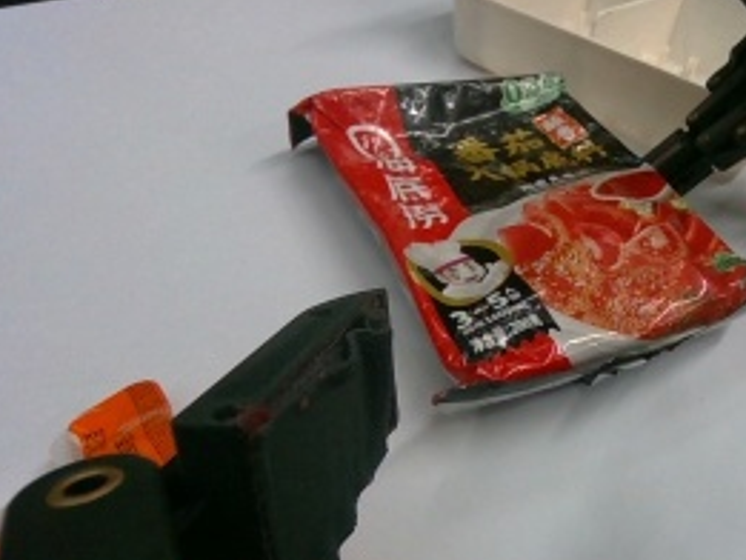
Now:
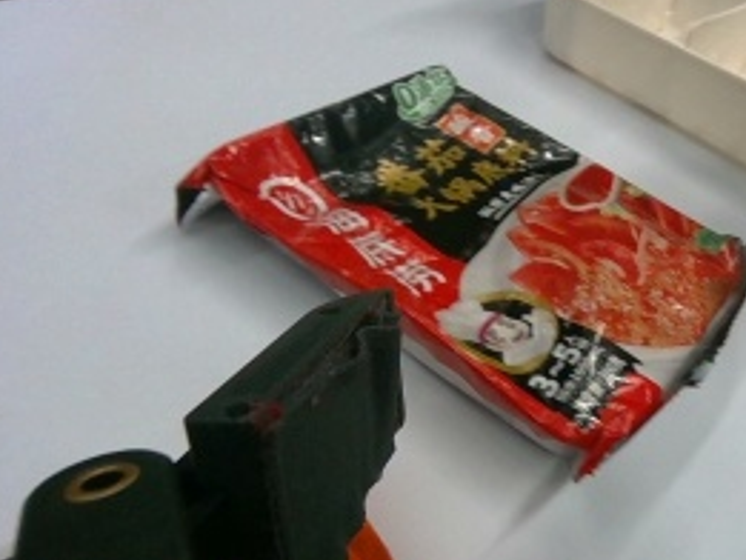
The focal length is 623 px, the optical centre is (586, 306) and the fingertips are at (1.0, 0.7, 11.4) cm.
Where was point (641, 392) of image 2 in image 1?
[544, 353]
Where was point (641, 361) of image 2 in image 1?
[560, 328]
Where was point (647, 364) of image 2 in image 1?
[564, 332]
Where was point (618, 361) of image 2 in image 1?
[536, 320]
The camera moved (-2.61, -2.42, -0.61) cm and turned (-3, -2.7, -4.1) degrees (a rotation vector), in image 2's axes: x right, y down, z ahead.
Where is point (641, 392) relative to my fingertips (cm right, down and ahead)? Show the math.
Same point in image 1: (544, 353)
Lens distortion: small
Without the rotation = (544, 353) rotated by (3, 2.7, 4.1) degrees = (571, 318)
Shift in y = 318 - 392 = -74 px
Pixels from centre = 318 - 306 = 12 px
Depth = (focal length · move down - pixels from centre · move ahead) / shift = (623 · (-2.42) - 12 · (-0.61)) / (-74) = (-1507.66 - (-7.32)) / (-74) = -1500.34 / (-74) = 20.3 cm
Right of the camera = (x - centre x) · depth / focal length = (641 - 586) · 20.3 / 623 = 1.8 cm
Down from the camera = (y - centre y) · depth / focal length = (392 - 306) · 20.3 / 623 = 2.8 cm
From the fingertips = (right, down, depth) - fingertips = (1.8, 2.8, 20.3) - (1.0, 0.7, 11.4) = (0.8, 2.1, 8.9) cm
Would closing now pinch that exact spot? no
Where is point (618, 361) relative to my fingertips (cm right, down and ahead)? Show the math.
Same point in image 1: (536, 320)
Lens distortion: small
Without the rotation = (536, 320) rotated by (3, 2.7, 4.1) degrees = (566, 285)
Shift in y = 285 - 361 = -76 px
Pixels from centre = 285 - 306 = -21 px
Depth = (focal length · move down - pixels from centre · move ahead) / shift = (623 · (-2.42) - (-21) · (-0.61)) / (-76) = (-1507.66 - 12.81) / (-76) = -1520.47 / (-76) = 20.0 cm
Right of the camera = (x - centre x) · depth / focal length = (618 - 586) · 20.0 / 623 = 1.0 cm
Down from the camera = (y - centre y) · depth / focal length = (361 - 306) · 20.0 / 623 = 1.8 cm
From the fingertips = (right, down, depth) - fingertips = (1.0, 1.8, 20.0) - (1.0, 0.7, 11.4) = (0.0, 1.1, 8.6) cm
Would closing now pinch that exact spot? no
